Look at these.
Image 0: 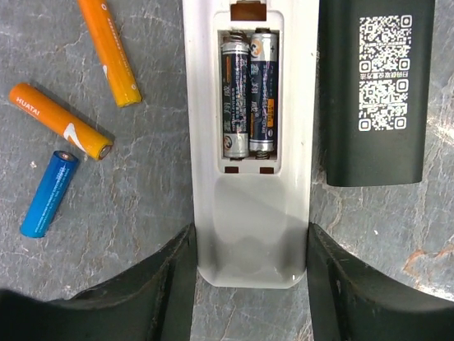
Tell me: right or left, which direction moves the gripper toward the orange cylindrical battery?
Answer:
left
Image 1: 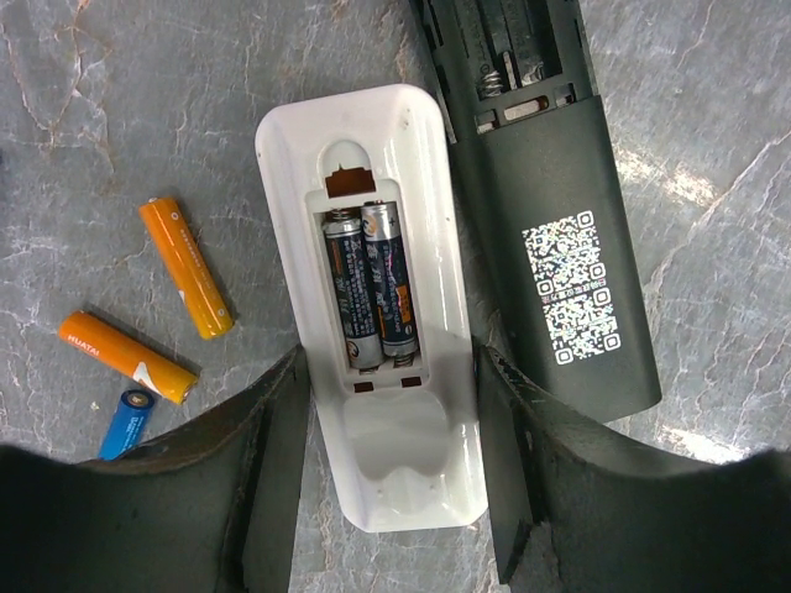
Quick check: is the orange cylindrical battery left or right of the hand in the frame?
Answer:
left
